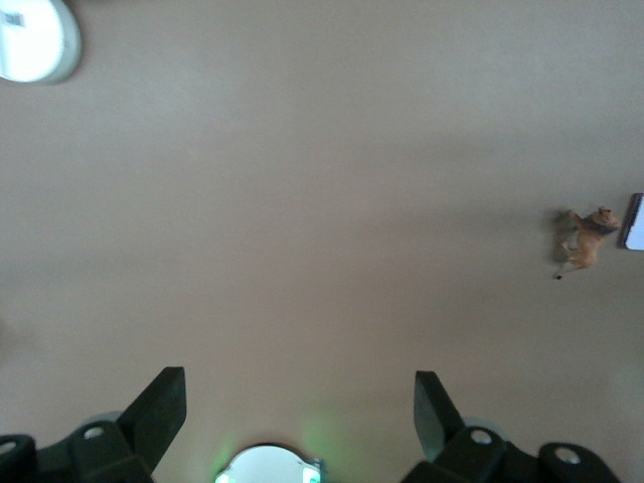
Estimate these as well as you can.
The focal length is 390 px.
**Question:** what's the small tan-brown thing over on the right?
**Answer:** It looks like a small toy animal, probably a lion, with a darker mane and a thin tail.

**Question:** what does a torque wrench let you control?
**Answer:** how tightly a fastener is tightened

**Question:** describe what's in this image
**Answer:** A wrist camera view of a plain greyish-beige surface with two black gripper fingers at the bottom, a white object with a green glow between them, a small toy animal at right by a partly visible pale item, and a round white object at top left.

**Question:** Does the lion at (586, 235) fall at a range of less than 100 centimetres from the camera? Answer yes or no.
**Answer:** yes

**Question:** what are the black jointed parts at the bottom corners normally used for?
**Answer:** gripping and picking up objects

